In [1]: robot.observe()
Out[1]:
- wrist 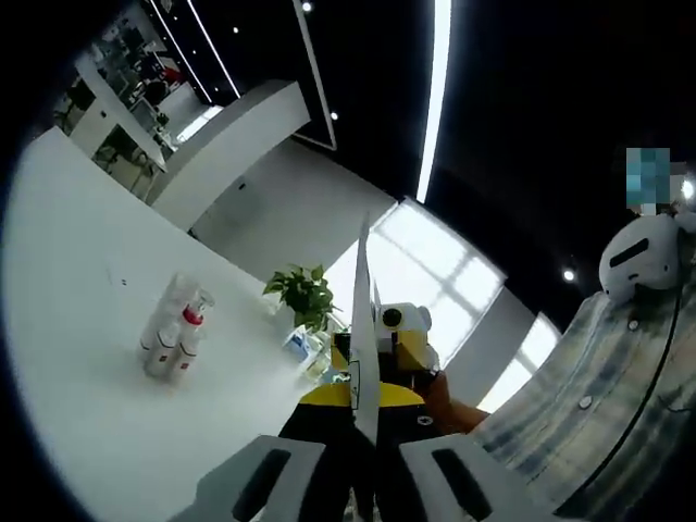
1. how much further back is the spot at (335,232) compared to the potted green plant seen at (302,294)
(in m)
1.77 m.
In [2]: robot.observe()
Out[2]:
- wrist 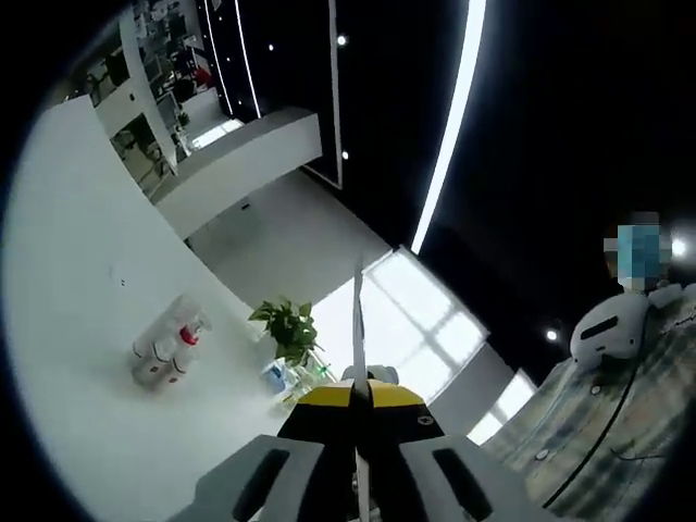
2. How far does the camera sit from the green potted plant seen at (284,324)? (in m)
1.08 m.
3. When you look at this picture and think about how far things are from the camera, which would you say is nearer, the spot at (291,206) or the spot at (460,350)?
The spot at (460,350).
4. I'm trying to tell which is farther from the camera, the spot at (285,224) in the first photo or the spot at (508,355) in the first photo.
The spot at (285,224) in the first photo.
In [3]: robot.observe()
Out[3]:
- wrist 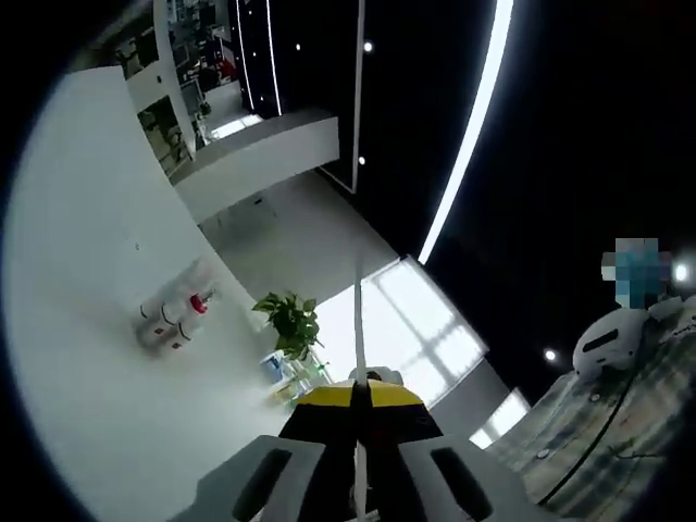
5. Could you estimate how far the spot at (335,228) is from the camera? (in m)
3.22 m.
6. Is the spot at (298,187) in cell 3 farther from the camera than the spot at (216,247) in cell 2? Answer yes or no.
Yes.
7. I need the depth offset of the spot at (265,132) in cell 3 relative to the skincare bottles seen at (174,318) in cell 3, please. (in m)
1.95 m.
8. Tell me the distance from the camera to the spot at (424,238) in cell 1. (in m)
2.77 m.
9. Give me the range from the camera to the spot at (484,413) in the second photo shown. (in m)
2.09 m.
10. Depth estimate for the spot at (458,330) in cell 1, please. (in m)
2.41 m.
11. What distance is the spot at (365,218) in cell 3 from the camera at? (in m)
3.36 m.
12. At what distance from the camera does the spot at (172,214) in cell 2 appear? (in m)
1.94 m.
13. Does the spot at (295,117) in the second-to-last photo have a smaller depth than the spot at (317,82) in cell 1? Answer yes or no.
No.
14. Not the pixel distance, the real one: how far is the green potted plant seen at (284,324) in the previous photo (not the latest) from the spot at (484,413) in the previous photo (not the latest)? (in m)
2.55 m.
